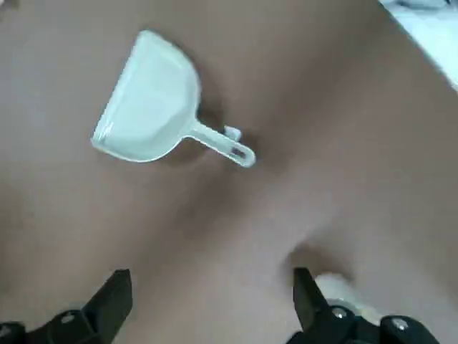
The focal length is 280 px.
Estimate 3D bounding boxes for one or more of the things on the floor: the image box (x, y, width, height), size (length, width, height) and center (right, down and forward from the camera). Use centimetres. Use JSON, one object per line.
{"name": "white dustpan", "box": [91, 31, 164, 136], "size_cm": [28.7, 23.7, 7.6], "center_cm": [-8.9, -9.0, 49.9]}

